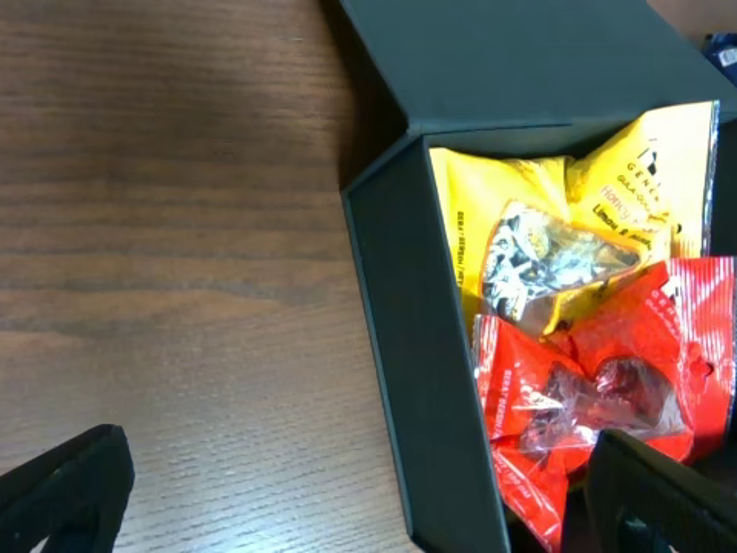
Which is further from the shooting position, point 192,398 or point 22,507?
point 192,398

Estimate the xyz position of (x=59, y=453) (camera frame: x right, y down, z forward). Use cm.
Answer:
(-4.9, 2.8, 7.7)

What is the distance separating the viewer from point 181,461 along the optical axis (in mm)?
217

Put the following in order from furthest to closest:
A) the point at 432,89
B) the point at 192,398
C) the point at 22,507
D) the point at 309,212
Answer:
the point at 309,212 > the point at 192,398 > the point at 432,89 > the point at 22,507

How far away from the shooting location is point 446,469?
21.5cm

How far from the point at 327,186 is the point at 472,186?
8.0cm

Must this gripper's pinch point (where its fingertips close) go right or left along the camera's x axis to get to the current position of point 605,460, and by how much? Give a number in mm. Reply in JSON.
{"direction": "right", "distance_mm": 46}

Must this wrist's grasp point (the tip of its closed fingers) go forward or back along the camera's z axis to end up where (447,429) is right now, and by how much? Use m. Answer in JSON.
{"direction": "forward", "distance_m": 0.114}

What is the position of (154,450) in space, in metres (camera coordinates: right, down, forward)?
(-0.093, 0.076, 0.213)

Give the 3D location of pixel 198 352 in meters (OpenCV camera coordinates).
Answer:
(-0.077, 0.034, 0.224)

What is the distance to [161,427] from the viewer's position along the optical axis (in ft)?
0.705

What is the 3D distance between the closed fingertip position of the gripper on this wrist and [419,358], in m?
0.128

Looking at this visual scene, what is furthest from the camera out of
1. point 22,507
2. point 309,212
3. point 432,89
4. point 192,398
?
point 309,212

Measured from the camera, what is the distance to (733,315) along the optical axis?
0.227 meters

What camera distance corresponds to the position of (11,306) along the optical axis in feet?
0.651

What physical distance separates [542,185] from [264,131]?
136 mm

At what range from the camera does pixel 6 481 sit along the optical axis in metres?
0.067

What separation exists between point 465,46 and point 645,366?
16.0 cm

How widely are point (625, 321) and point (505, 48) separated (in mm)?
135

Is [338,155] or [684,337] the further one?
[338,155]

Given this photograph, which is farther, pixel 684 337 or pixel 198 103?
pixel 198 103

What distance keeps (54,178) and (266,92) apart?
0.105 metres

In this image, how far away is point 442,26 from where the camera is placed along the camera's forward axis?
231 mm

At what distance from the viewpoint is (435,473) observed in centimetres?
22.3

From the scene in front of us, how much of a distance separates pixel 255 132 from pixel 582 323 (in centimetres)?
18.0

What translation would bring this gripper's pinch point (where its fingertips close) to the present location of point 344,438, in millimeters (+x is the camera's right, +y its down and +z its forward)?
(-9, 46, 150)

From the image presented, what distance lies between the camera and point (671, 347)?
21.0 cm
